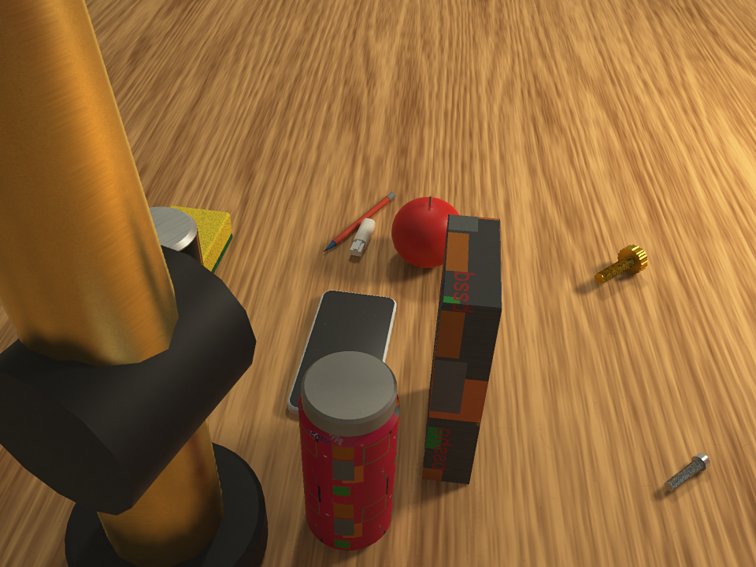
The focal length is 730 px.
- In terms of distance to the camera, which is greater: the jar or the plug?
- The plug
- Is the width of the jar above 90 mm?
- No
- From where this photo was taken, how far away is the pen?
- About 783 mm
